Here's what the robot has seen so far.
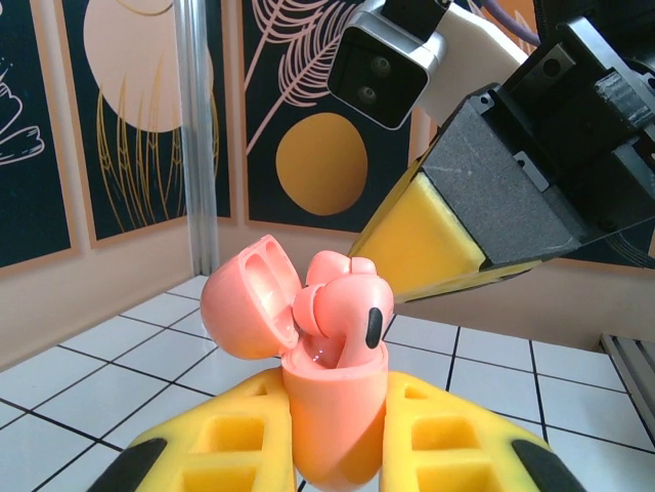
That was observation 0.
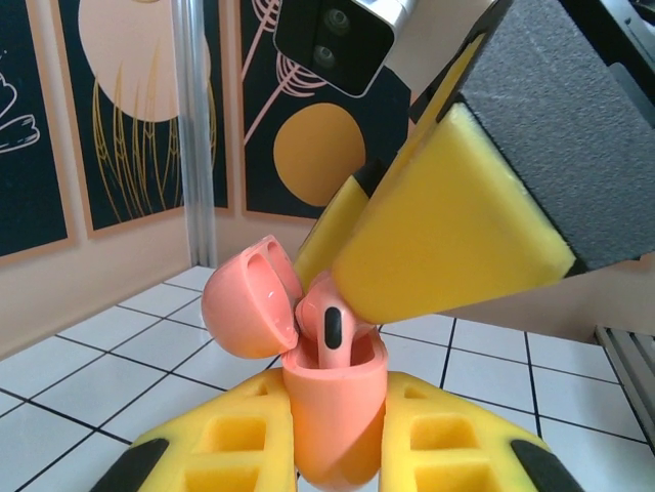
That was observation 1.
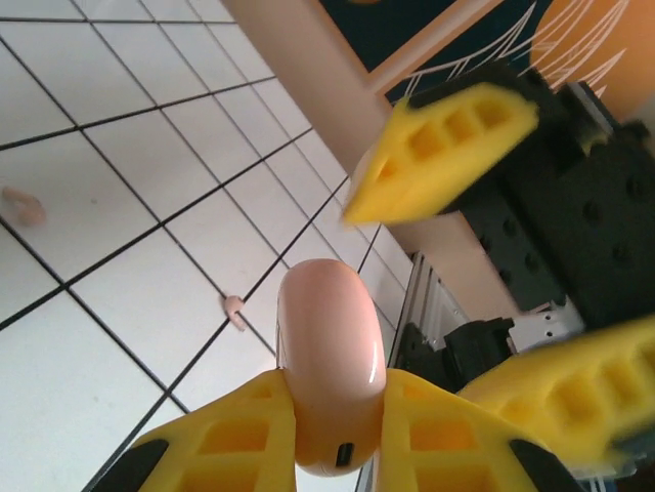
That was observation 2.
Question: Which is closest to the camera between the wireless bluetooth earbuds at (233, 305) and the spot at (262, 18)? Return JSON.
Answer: {"value": "wireless bluetooth earbuds at (233, 305)"}

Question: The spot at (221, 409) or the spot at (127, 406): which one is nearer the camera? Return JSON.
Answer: {"value": "spot at (221, 409)"}

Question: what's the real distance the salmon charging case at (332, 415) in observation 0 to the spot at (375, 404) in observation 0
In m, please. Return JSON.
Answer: {"value_m": 0.008}

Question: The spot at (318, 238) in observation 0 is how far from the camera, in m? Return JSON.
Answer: {"value_m": 0.759}

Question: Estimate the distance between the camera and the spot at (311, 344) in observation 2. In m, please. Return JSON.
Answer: {"value_m": 0.078}

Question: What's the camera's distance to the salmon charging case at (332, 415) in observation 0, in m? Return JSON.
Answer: {"value_m": 0.074}

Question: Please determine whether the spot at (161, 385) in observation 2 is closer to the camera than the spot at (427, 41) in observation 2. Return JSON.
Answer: {"value": true}

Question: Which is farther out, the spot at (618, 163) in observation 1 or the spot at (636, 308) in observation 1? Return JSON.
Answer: {"value": "spot at (636, 308) in observation 1"}

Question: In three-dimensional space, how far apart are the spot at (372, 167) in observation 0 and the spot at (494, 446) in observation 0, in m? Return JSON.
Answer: {"value_m": 0.652}

